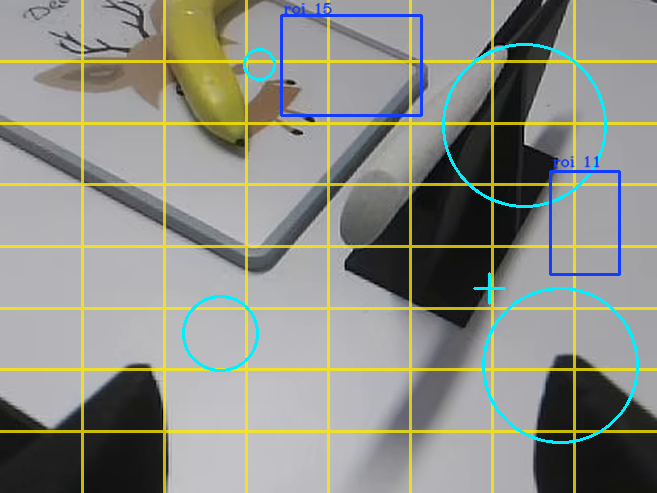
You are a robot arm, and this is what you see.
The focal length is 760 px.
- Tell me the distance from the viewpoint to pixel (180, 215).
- about 44.7 centimeters
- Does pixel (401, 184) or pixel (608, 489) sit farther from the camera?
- pixel (401, 184)
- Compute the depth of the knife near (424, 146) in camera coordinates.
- about 28.9 centimeters
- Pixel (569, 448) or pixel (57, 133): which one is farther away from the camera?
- pixel (57, 133)
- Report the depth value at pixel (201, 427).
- about 37.3 centimeters
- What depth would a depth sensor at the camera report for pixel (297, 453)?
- about 36.7 centimeters
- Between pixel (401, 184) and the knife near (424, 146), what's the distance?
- about 2.1 centimeters
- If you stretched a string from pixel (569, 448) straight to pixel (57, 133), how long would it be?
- about 44.0 centimeters
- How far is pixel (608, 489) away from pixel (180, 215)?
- about 37.7 centimeters
